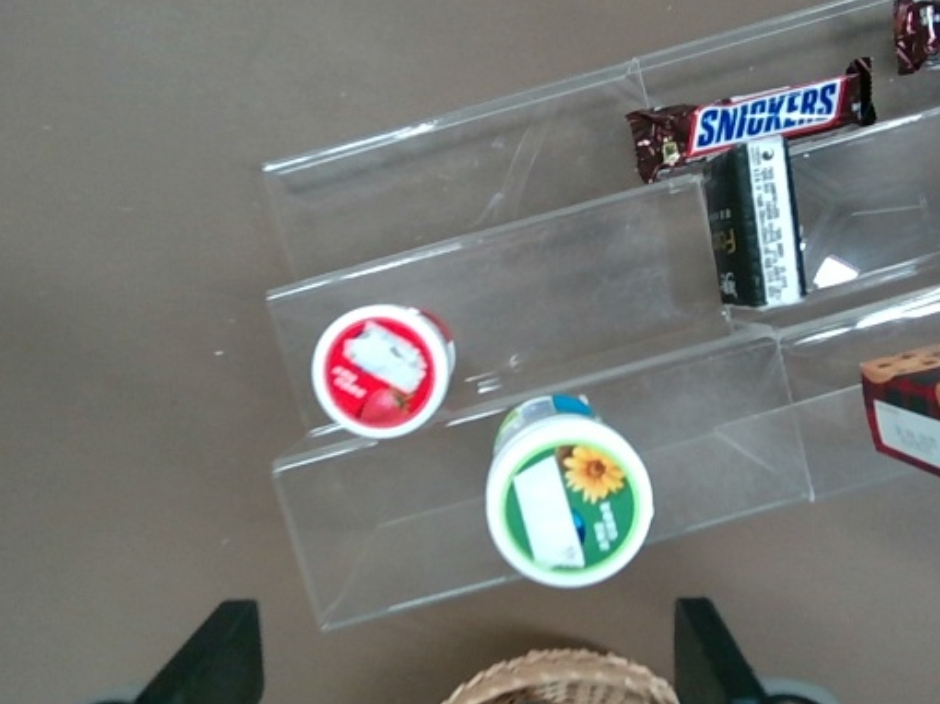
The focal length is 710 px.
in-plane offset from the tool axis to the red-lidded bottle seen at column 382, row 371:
Left: 0.04 meters, up: 0.03 meters
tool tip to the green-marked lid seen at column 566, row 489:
0.08 meters
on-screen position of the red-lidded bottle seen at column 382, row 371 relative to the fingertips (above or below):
Above
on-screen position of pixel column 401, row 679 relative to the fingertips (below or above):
Below
